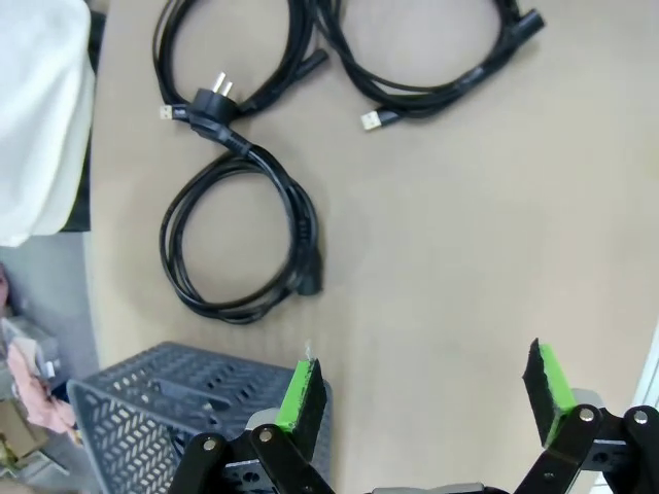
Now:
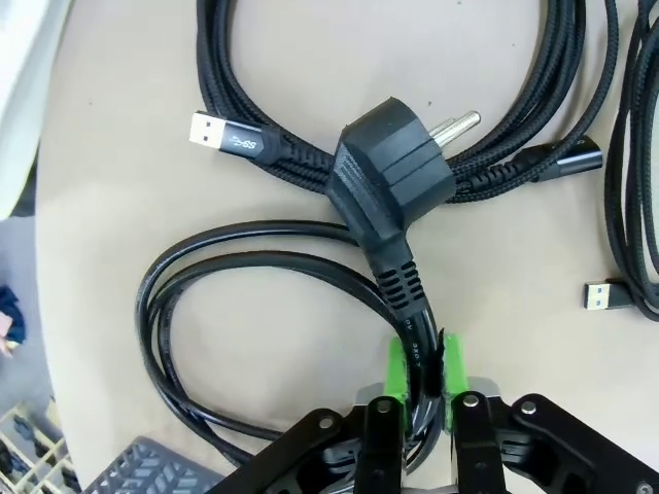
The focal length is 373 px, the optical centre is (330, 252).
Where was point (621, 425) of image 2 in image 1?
[469, 213]
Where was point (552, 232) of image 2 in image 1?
[328, 100]
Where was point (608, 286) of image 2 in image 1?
[374, 113]
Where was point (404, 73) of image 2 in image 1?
[240, 65]
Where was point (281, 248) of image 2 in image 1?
[210, 160]
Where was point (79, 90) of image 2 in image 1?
[110, 125]
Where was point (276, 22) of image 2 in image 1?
[189, 65]
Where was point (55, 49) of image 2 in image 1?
[92, 110]
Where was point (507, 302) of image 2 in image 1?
[319, 144]
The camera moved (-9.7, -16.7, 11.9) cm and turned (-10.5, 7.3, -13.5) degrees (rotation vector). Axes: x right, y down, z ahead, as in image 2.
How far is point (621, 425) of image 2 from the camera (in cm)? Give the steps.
Same point in image 1: (469, 213)
Lens distortion: too large to triangulate
Depth ≈ 16.2 cm
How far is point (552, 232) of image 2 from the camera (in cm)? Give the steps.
Same point in image 1: (328, 100)
Lens distortion: too large to triangulate
Depth ≈ 14.2 cm
